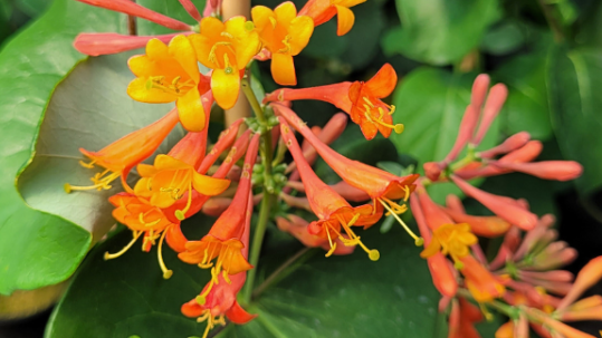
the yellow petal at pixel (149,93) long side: 1 centimeter
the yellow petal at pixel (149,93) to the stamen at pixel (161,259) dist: 5 centimeters
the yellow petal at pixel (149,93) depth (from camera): 14 centimeters
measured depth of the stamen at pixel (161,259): 16 centimeters
